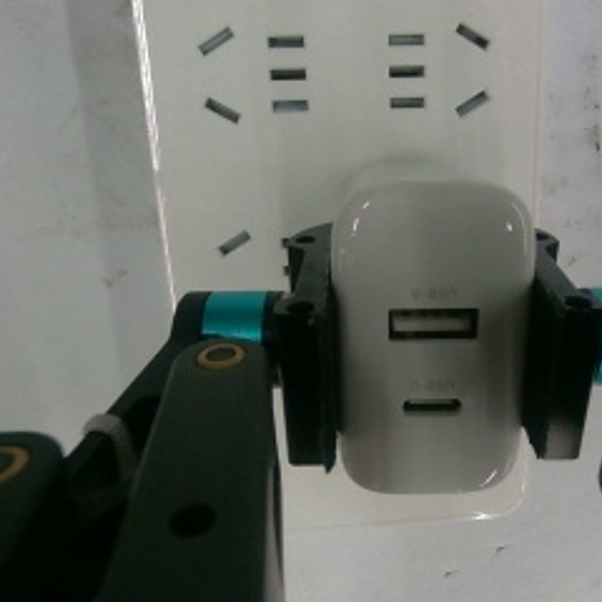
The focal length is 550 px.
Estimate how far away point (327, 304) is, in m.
0.085
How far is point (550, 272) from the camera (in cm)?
9.4
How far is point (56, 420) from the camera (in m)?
0.161
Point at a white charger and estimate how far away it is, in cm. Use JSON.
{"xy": [435, 244], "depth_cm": 8.8}
